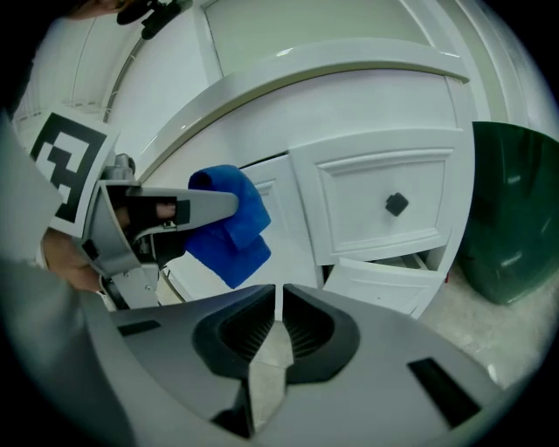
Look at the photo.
Tell which is farther away: the surface at (x=279, y=172) or the surface at (x=296, y=140).
a: the surface at (x=296, y=140)
b: the surface at (x=279, y=172)
b

Tell which is farther away: the surface at (x=216, y=290) or the surface at (x=344, y=196).
a: the surface at (x=344, y=196)
b: the surface at (x=216, y=290)
b

Tell which is farther away: the surface at (x=210, y=300) or the surface at (x=307, y=209).
a: the surface at (x=210, y=300)
b: the surface at (x=307, y=209)
b

Give me the depth of the surface at (x=234, y=128).
a: 0.301 m
b: 0.497 m
c: 0.182 m
d: 0.110 m
c

What's the distance between the surface at (x=216, y=290) and the surface at (x=234, y=128)?
a: 0.161 m
b: 0.287 m
c: 0.512 m
c

How far apart are the surface at (x=307, y=209) and the surface at (x=296, y=140) in real space, point to point?
a: 0.106 m
b: 0.020 m
c: 0.060 m
d: 0.034 m
a

I'd like to know the distance between the surface at (x=344, y=196) and the surface at (x=210, y=300).
a: 0.201 m
b: 0.394 m
a

